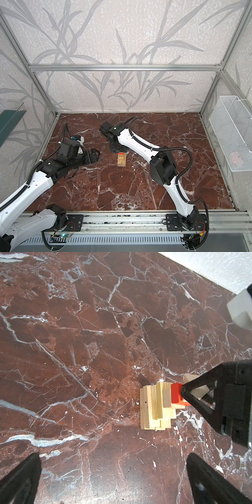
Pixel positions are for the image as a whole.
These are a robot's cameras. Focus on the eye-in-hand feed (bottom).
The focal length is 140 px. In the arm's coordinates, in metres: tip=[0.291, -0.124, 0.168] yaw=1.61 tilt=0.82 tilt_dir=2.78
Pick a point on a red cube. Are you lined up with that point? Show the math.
Red cube: pixel (176, 393)
Spot straight below the gripper: (75, 440)
Error right in the image ≈ 0.133 m
Error up in the image ≈ 0.065 m
Image right, in the arm's axes = (cos(yaw), sin(yaw)) = (cos(1.61), sin(1.61)) = (-0.039, 0.999)
Image up, in the arm's axes = (-sin(yaw), cos(yaw)) = (-0.999, -0.039)
Move = error right × image right + error up × image up = 0.133 × (-0.039, 0.999) + 0.065 × (-0.999, -0.039) = (-0.070, 0.130) m
Target = tip + move = (0.291, -0.124) + (-0.070, 0.130) = (0.221, 0.006) m
Length of the move = √((-0.070)² + 0.130²) = 0.148 m
Lined up (within 0.02 m)? 0.148 ≥ 0.02, so no
